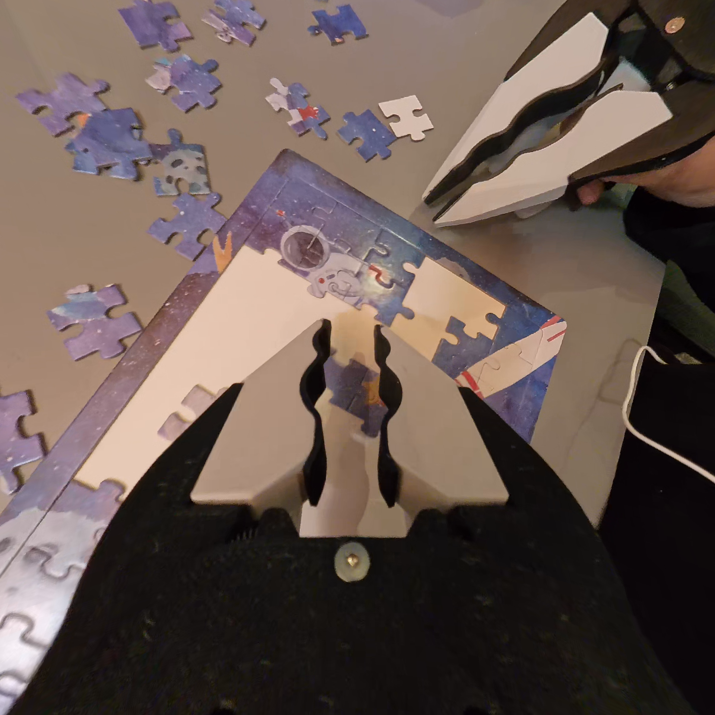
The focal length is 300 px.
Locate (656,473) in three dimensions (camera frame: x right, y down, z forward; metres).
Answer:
(0.179, 0.070, 0.180)

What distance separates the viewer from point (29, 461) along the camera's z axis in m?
0.127

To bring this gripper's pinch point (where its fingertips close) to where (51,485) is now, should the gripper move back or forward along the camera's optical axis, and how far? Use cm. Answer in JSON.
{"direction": "back", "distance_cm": 2.5}

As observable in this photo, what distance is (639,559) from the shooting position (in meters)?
0.167

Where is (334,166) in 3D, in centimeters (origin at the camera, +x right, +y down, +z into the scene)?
(-1.4, -12.0, 18.9)

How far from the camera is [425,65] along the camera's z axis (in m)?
0.221

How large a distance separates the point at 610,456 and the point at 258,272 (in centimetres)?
24.3

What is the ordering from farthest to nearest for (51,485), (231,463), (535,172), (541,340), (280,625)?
1. (541,340)
2. (535,172)
3. (51,485)
4. (231,463)
5. (280,625)

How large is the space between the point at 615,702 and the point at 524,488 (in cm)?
3.2

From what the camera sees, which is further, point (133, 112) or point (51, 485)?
point (133, 112)

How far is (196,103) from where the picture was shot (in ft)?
0.575

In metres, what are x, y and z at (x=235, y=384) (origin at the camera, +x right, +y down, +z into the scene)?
(-0.039, 0.009, 0.095)

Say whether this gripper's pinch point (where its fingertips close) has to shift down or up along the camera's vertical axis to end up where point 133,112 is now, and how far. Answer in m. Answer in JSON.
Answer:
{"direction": "up", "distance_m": 0.120}

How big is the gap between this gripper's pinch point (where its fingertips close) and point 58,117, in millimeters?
192

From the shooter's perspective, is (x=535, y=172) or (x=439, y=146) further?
(x=439, y=146)

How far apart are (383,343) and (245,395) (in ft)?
0.189

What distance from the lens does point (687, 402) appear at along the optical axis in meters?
0.193

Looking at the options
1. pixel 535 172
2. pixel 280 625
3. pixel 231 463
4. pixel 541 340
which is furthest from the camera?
pixel 541 340

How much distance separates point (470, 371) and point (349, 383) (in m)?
0.075

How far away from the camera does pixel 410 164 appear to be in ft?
0.660

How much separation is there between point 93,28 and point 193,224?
5.16 inches

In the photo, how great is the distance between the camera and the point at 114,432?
0.136 metres

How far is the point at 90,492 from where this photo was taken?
130mm

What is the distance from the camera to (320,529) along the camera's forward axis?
0.481ft

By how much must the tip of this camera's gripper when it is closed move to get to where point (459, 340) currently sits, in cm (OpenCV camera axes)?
(6.2, 0.4, 3.1)

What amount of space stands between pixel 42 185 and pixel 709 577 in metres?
0.380

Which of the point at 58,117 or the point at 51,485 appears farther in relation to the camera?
the point at 58,117
